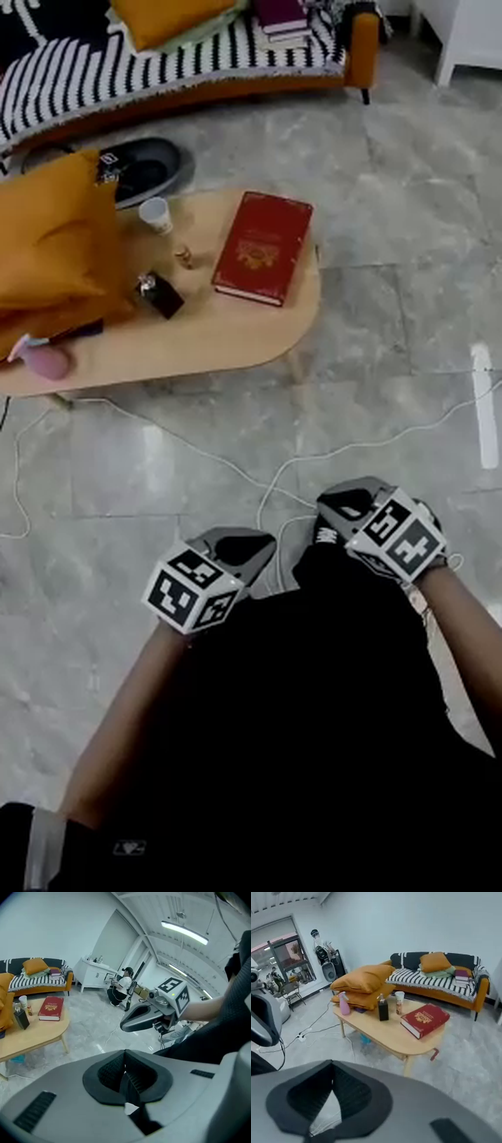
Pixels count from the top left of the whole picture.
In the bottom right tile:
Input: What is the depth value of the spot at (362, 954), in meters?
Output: It's 2.508m away.
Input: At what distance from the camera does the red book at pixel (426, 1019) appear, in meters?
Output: 0.649m.
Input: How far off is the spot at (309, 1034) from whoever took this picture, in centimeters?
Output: Looks like 135.1cm.
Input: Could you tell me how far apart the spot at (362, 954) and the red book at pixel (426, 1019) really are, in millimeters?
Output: It comes to 2558mm.
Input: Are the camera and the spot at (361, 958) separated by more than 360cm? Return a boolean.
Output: false
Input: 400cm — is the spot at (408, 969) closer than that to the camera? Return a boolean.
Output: true
